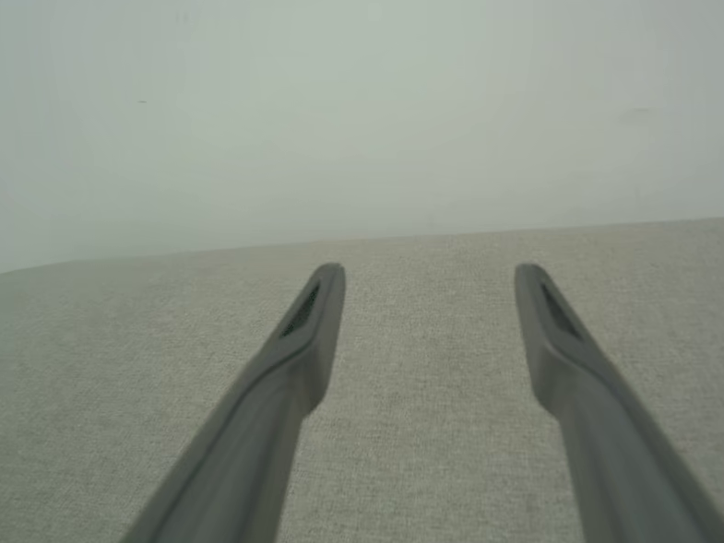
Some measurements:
Operator: What's the camera's distance to the surface at (653, 194)?
Robot: About 54.0 cm.
Operator: What's the 3D distance the surface at (578, 142) to the surface at (338, 79)?
Robot: About 31.6 cm apart.
Operator: Next: depth of the surface at (578, 142) minus depth of the surface at (587, 420).
Robot: Roughly 46.3 cm farther from the camera.
Operator: Tell me the distance from the viewpoint to the surface at (238, 441).
Robot: I'd estimate 7.0 cm.
Operator: camera to the surface at (445, 286) distance pls
Robot: 37.2 cm or so.
Operator: How much distance lies between the surface at (653, 194) and the surface at (238, 441), point to point?
Robot: It comes to 62.8 cm.
Operator: What's the camera depth reading for the surface at (338, 79)?
Robot: It's 57.4 cm away.
